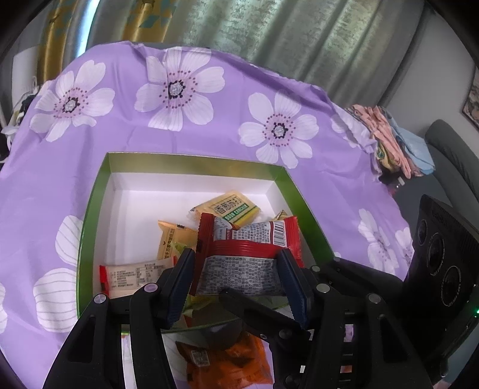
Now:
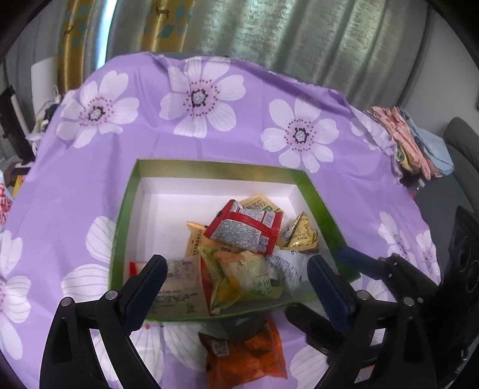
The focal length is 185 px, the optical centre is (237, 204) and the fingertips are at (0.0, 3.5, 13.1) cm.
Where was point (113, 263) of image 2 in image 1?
[80, 267]
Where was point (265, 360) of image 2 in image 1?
[249, 369]
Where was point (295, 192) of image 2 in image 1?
[273, 188]
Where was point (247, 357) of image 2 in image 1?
[229, 366]
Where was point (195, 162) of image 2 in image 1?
[168, 156]
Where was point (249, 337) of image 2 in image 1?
[229, 345]
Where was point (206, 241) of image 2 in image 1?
[178, 242]
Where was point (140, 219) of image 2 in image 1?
[110, 218]
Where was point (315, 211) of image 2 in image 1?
[295, 209]
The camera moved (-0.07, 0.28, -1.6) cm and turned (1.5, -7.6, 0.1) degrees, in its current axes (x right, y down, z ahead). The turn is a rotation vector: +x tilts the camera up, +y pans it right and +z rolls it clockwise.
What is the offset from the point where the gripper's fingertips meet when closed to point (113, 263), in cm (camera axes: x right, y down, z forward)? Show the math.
In image 1: (80, 267)
Lens distortion: too large to triangulate
Depth by eye ≈ 12.9 cm
Right of the camera ≈ -10.9 cm
Down from the camera ≈ 5.1 cm
Offset = (right, down, depth) - fingertips = (-10.9, 5.1, 12.9) - (0.0, 3.5, 13.1) = (-10.9, 1.6, -0.2) cm
Would the fingertips close on that exact spot? no
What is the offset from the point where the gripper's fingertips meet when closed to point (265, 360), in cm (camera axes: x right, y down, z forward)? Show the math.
In image 1: (249, 369)
Lens distortion: too large to triangulate
Depth by eye ≈ 11.9 cm
Right of the camera ≈ 2.4 cm
Down from the camera ≈ 13.8 cm
Offset = (right, down, depth) - fingertips = (2.4, 13.8, 11.9) - (0.0, 3.5, 13.1) = (2.4, 10.3, -1.2) cm
Would the fingertips close on that exact spot? no
